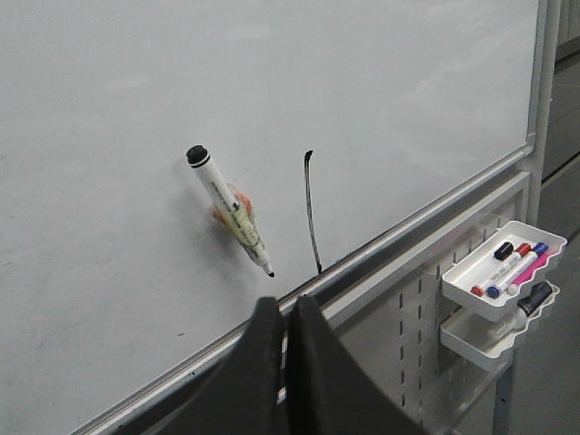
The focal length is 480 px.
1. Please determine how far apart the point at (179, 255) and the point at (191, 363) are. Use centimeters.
9.5 centimeters
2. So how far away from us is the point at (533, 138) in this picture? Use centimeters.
71.3 centimeters
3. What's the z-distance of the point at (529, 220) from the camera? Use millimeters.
782 millimeters
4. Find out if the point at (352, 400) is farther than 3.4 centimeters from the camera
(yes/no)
yes
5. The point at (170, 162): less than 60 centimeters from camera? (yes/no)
yes
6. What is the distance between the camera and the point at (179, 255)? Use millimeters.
355 millimeters
